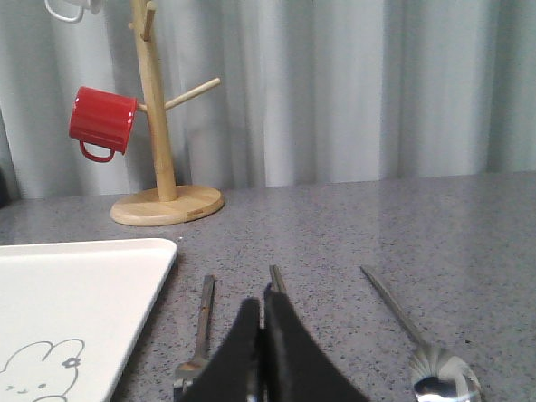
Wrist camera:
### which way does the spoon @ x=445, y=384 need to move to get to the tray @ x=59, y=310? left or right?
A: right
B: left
B

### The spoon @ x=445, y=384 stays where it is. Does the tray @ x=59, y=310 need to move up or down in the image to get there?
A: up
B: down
B

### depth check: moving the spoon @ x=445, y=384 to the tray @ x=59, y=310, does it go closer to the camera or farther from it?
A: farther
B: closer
A

